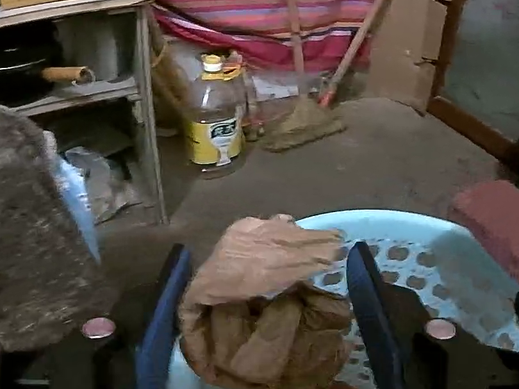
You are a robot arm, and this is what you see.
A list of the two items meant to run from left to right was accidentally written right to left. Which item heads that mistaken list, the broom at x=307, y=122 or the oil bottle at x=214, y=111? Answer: the broom
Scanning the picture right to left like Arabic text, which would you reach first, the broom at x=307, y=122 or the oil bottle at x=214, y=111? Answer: the broom
